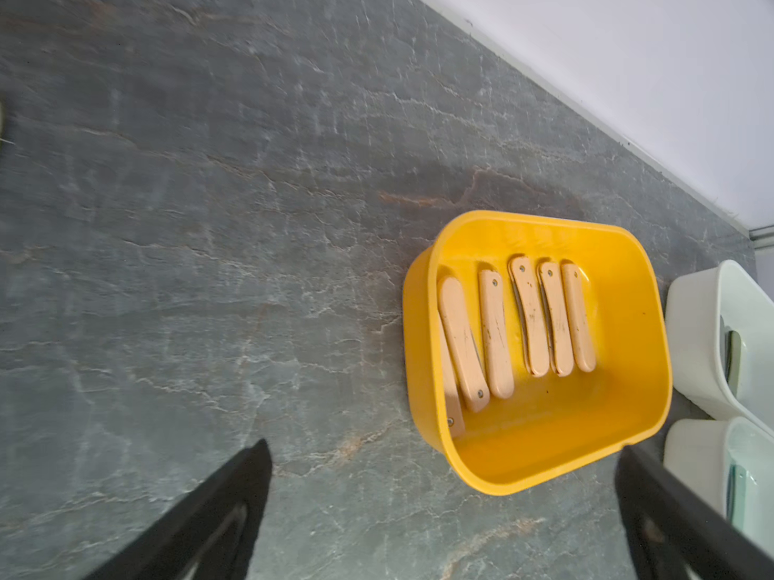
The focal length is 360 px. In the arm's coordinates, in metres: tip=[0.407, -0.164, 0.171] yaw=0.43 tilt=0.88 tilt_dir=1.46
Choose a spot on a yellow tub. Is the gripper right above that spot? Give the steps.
Yellow tub: at (565, 420)
Where the gripper would land: (301, 410)
Offset right in the image ≈ 0.226 m
Offset up in the image ≈ -0.020 m
Image right, in the arm's axes = (cos(yaw), sin(yaw)) = (cos(0.43), sin(0.43)) = (0.909, 0.417)
Image up, in the arm's axes = (-sin(yaw), cos(yaw)) = (-0.417, 0.909)
Move = offset right · image right + offset up · image up = 0.226 · (0.909, 0.417) + (-0.020) · (-0.417, 0.909) = (0.214, 0.076) m
Target = tip + move = (0.407, -0.164) + (0.214, 0.076) = (0.621, -0.088) m
Distance to move = √(0.214² + 0.076²) = 0.227 m
Lined up (within 0.02 m)? 0.227 ≥ 0.02, so no
